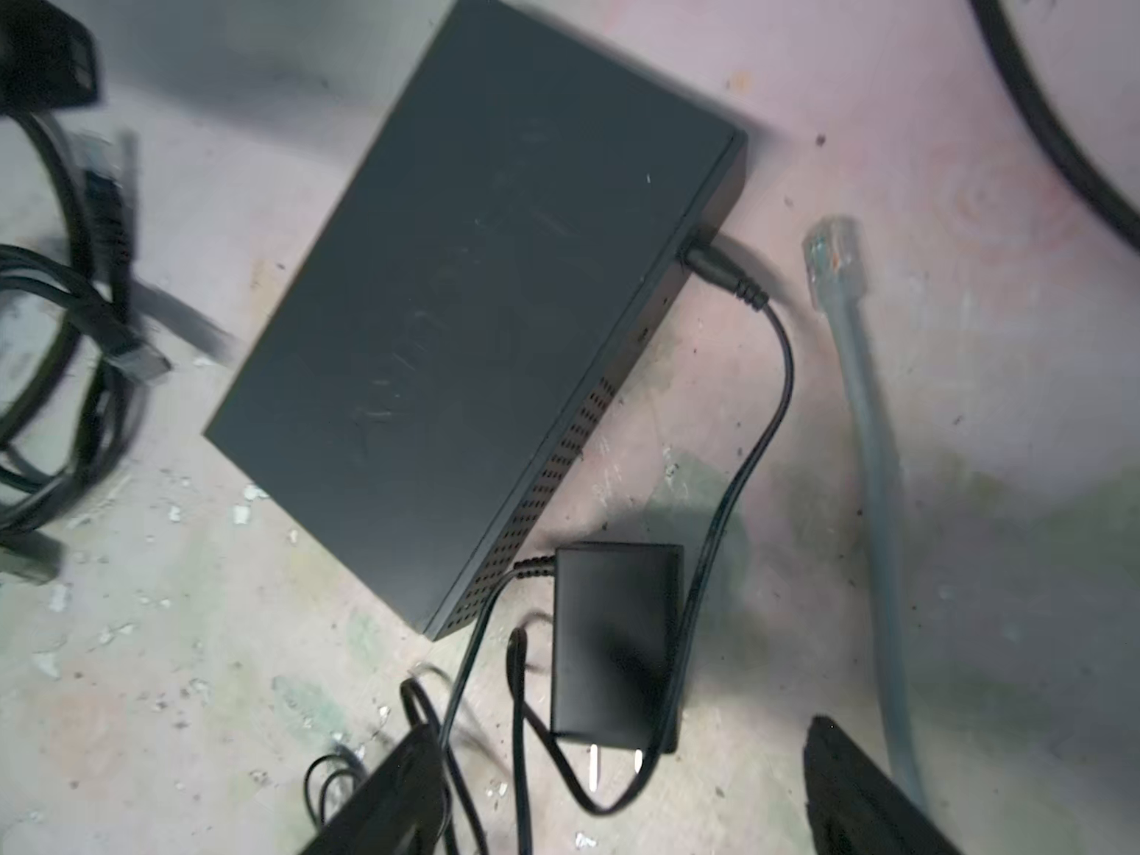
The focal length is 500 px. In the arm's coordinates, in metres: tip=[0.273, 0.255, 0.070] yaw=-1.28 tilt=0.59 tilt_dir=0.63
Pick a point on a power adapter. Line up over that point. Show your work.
Power adapter: at (615, 611)
Going straight down, the gripper lands at: (641, 682)
Offset right in the image ≈ -0.007 m
Offset up in the image ≈ 0.017 m
Image right, in the arm's axes = (cos(yaw), sin(yaw)) = (cos(-1.28), sin(-1.28)) = (0.287, -0.958)
Image up, in the arm's axes = (-sin(yaw), cos(yaw)) = (0.958, 0.287)
Move = offset right × image right + offset up × image up = -0.007 × (0.287, -0.958) + 0.017 × (0.958, 0.287) = (0.014, 0.012) m
Target = tip + move = (0.273, 0.255) + (0.014, 0.012) = (0.287, 0.267) m
Length of the move = √(0.014² + 0.012²) = 0.018 m
Lined up to begin with (within 0.02 m)? 0.018 < 0.02, so yes
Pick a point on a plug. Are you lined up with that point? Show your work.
Plug: at (718, 267)
Going straight down, the gripper lands at: (641, 682)
Offset right in the image ≈ 0.021 m
Offset up in the image ≈ 0.106 m
Image right, in the arm's axes = (cos(yaw), sin(yaw)) = (cos(-1.28), sin(-1.28)) = (0.287, -0.958)
Image up, in the arm's axes = (-sin(yaw), cos(yaw)) = (0.958, 0.287)
Move = offset right × image right + offset up × image up = 0.021 × (0.287, -0.958) + 0.106 × (0.958, 0.287) = (0.108, 0.010) m
Target = tip + move = (0.273, 0.255) + (0.108, 0.010) = (0.381, 0.265) m
Length of the move = √(0.108² + 0.010²) = 0.108 m
Lined up (within 0.02 m)? 0.108 ≥ 0.02, so no
